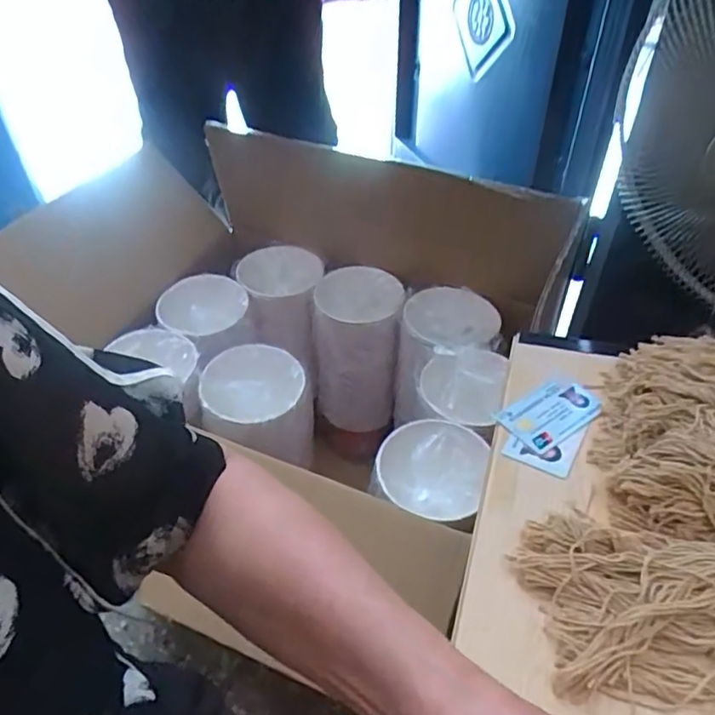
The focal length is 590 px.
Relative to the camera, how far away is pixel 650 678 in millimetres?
354

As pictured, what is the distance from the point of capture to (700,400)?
46.0 centimetres

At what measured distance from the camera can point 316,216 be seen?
1.174 m

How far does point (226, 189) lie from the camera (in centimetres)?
122.3

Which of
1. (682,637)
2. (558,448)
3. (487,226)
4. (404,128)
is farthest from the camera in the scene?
(404,128)

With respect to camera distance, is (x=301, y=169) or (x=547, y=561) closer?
(x=547, y=561)

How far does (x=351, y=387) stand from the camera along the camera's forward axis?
121.1 cm

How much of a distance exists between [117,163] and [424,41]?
40.30 inches

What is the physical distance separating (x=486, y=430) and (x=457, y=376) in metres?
0.145

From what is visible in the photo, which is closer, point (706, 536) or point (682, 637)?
point (682, 637)

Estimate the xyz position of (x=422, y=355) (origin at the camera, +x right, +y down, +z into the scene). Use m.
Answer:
(0.115, -0.004, 1.033)

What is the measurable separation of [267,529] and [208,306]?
0.805 meters

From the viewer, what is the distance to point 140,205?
1.338m

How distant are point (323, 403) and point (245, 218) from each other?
0.428m

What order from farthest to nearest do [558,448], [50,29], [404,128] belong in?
[404,128], [50,29], [558,448]

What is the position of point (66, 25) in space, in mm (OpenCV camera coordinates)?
(-588, -671, 1189)

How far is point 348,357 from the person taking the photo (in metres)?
1.152

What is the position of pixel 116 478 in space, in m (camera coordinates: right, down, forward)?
(-0.128, 0.065, 0.312)

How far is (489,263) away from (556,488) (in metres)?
0.646

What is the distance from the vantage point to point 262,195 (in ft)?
3.897

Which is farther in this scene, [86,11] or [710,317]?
[86,11]

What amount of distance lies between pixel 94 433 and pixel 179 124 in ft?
3.411

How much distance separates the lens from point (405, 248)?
1130 millimetres
